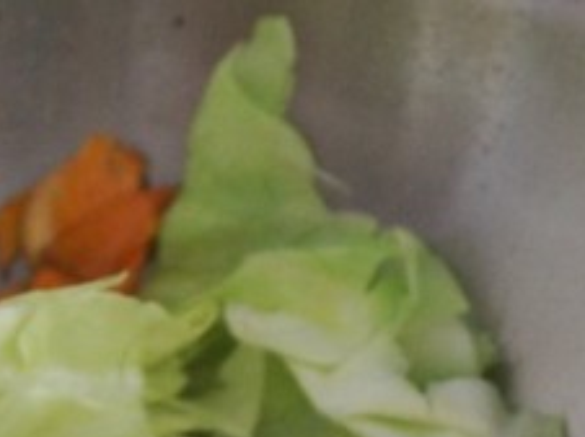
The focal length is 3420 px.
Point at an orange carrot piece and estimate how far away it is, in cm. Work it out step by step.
Location: (107, 239)
Edge pixels: (53, 265), (159, 210)
Apparent size = √((159 - 53)² + (265 - 210)²) = 119 px
Real size ≈ 2.8 cm
Depth = focal length · real size / apparent size = 3420 · 2.8 / 119 = 80.5 cm
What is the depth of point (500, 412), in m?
0.777
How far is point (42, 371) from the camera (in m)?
0.756
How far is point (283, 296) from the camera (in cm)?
77.8
